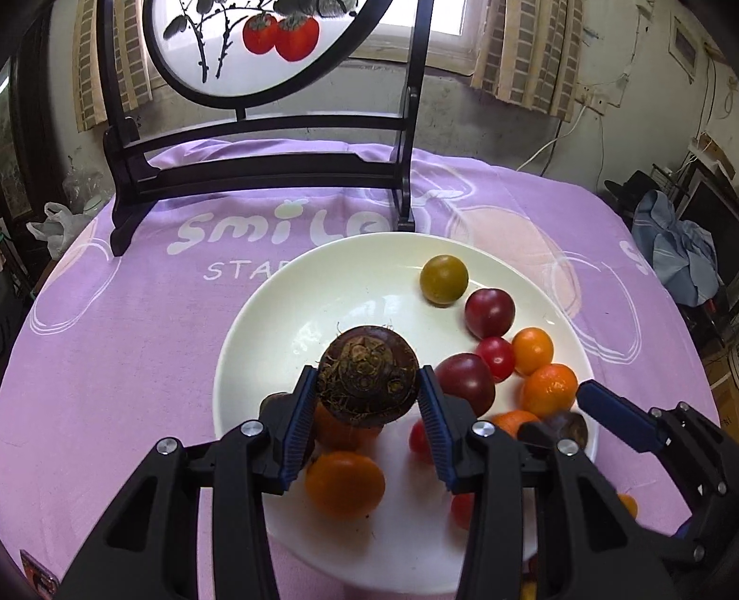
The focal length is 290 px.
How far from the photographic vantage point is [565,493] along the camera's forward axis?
0.047 meters

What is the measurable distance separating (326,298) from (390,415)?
129mm

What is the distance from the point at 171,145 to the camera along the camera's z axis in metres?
0.237

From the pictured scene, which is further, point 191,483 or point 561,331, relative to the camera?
point 561,331

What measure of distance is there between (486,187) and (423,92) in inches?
23.74

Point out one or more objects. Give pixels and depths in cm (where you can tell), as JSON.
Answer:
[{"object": "round persimmon painting", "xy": [237, 60]}, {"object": "dark brown water chestnut", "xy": [369, 374]}, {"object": "white oval plate", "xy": [295, 317], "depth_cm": 20.5}, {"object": "purple tablecloth", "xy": [111, 332]}]

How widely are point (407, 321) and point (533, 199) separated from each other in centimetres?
29.9

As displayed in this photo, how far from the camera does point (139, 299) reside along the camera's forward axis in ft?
0.687

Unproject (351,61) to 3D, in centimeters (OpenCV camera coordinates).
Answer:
(-5.0, -69.7, 63.9)

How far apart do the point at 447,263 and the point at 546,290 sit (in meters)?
0.125

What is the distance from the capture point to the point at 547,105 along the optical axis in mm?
579

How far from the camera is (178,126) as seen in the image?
709mm

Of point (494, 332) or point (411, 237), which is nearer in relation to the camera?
point (494, 332)

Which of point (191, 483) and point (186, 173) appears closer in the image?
point (191, 483)

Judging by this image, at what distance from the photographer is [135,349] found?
18.0 cm

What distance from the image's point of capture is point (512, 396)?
0.184 meters

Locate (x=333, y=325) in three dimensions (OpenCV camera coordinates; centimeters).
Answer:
(-2.6, 1.8, 21.1)

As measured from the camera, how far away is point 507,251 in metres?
0.282
